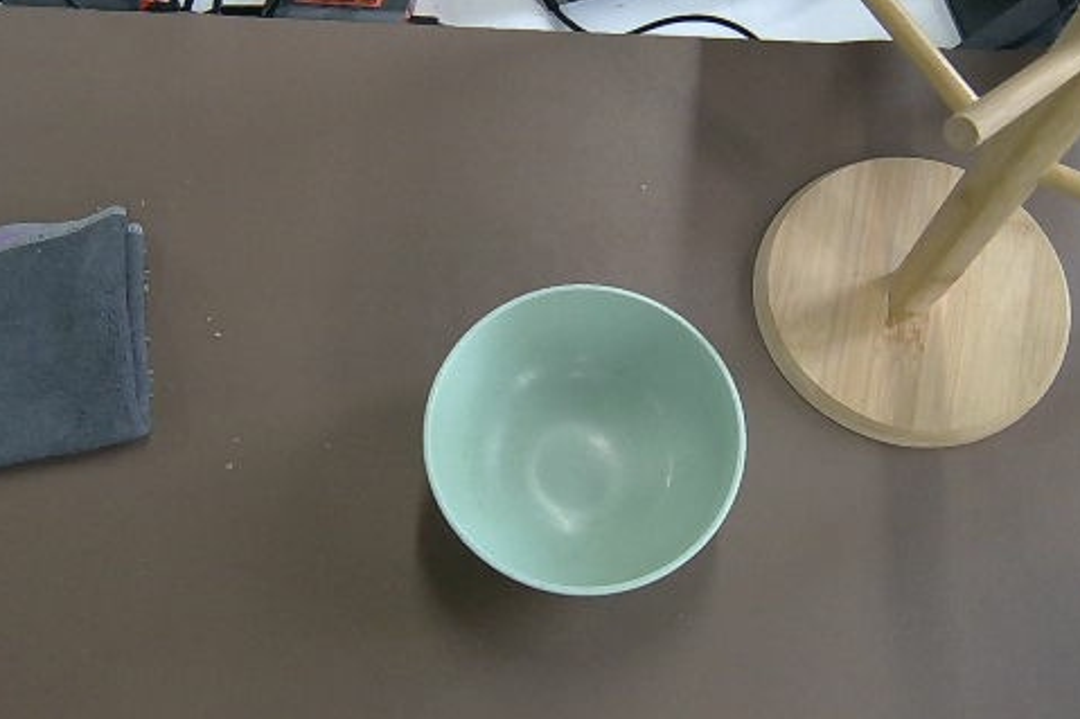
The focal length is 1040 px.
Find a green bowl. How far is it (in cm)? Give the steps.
Location: (585, 438)
Endpoints: (425, 439), (745, 439)
Span in pixels = 745 - 425 = 320 px
Actual span ≈ 13.3 cm
Depth = focal length · actual span / span in pixels = 1040 · 13.3 / 320 = 43.2 cm
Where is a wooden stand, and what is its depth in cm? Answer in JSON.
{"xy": [909, 291], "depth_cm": 47.9}
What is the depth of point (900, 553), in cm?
46.8
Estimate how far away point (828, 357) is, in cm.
49.1
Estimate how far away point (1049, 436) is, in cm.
48.6
